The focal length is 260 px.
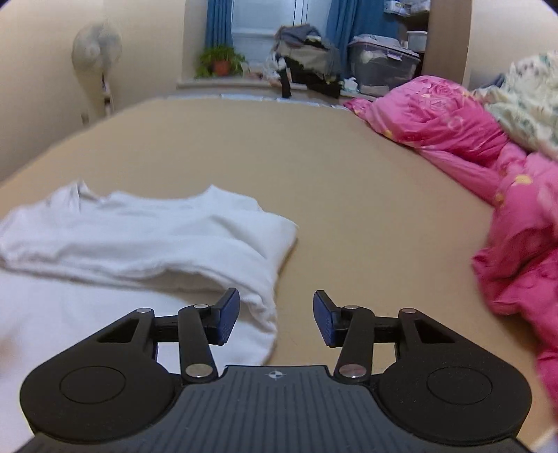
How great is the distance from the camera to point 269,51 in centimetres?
233.4

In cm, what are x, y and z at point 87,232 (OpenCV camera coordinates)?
(-23.6, 0.4, 27.3)

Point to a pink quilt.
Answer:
[488, 167]

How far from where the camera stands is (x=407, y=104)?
81.2 centimetres

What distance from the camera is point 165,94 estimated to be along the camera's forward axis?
1.914 meters

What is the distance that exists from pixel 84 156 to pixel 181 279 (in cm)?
54.2

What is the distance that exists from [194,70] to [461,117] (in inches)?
87.09

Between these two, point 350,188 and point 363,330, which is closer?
point 363,330

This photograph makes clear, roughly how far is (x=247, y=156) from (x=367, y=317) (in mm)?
495

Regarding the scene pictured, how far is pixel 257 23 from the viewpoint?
2.214 m

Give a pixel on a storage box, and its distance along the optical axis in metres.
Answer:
(384, 66), 1.647 metres

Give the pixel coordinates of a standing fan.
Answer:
(98, 52)

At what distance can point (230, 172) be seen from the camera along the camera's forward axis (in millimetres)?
463

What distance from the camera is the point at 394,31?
1.986 m

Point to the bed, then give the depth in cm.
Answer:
(314, 157), 57.1 cm

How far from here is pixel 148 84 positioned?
6.048ft

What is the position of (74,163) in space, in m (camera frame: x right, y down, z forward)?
(-0.481, -0.161, 0.487)

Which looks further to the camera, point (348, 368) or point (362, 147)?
point (362, 147)

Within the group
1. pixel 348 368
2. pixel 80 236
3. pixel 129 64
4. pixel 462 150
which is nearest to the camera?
pixel 348 368

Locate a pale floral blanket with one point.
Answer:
(527,101)

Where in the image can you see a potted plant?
[220,63]

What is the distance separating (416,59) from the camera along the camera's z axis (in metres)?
1.555

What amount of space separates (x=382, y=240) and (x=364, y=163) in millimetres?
313
